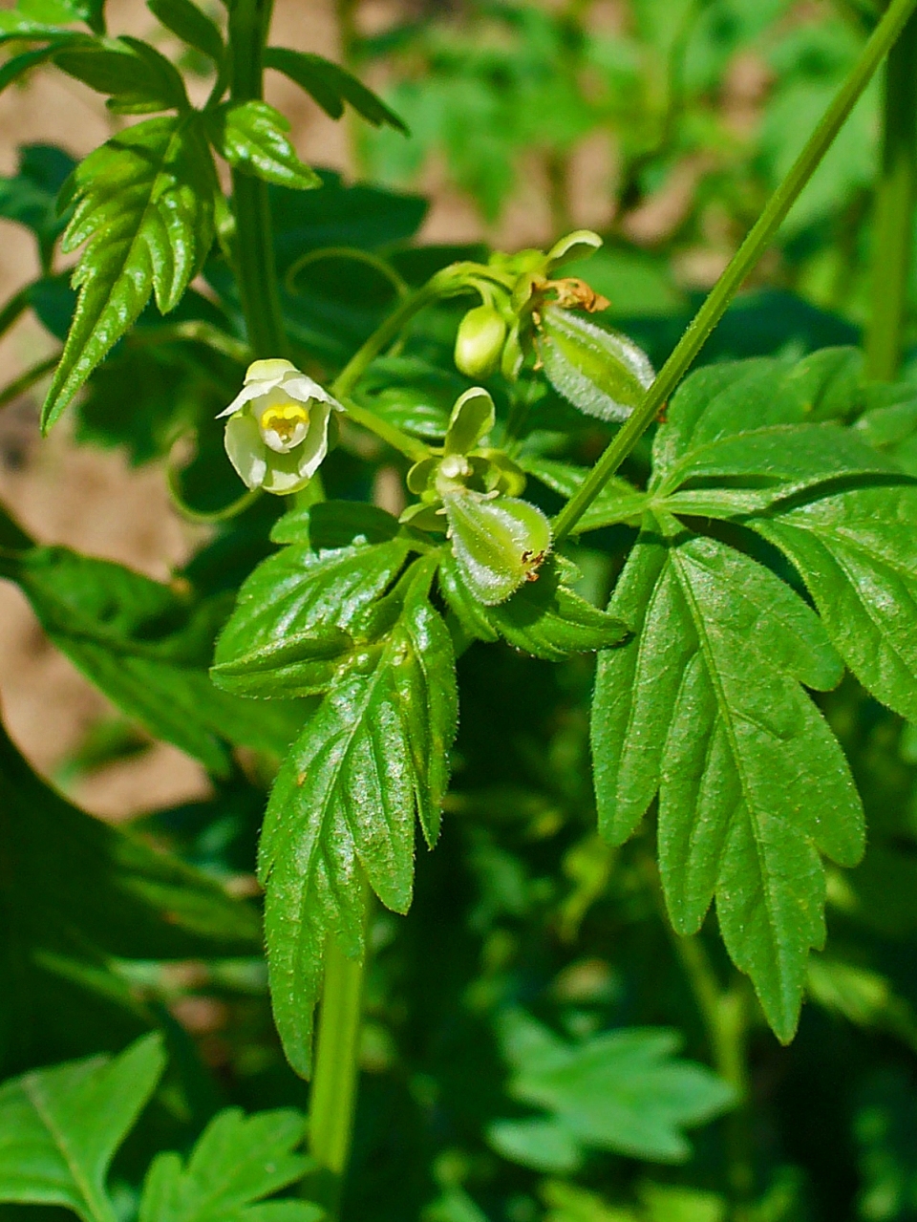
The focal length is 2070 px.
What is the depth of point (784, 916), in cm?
11.0
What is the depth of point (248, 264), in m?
0.120
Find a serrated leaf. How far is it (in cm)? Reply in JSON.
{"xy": [728, 753], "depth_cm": 11.1}
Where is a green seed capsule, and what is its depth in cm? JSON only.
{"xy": [496, 543], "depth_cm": 10.7}
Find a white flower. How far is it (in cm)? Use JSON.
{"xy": [279, 427], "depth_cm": 11.0}
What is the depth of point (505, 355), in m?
0.115
